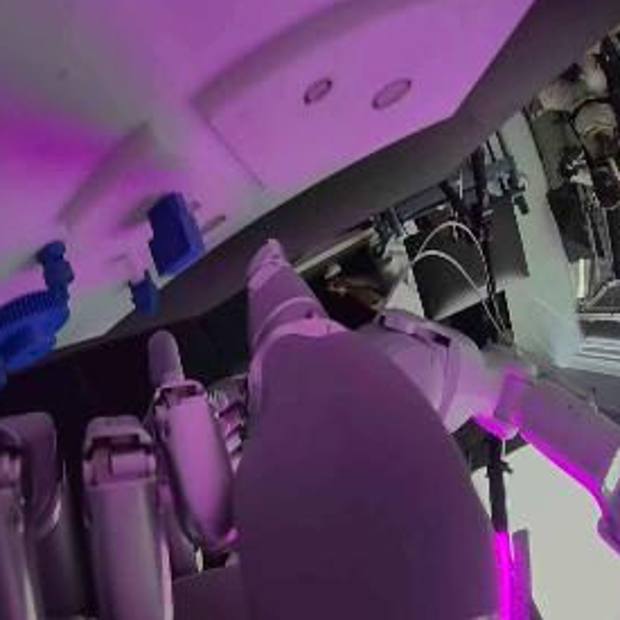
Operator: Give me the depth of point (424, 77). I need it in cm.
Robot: Approximately 14.4 centimeters
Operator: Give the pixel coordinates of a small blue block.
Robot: (170, 233)
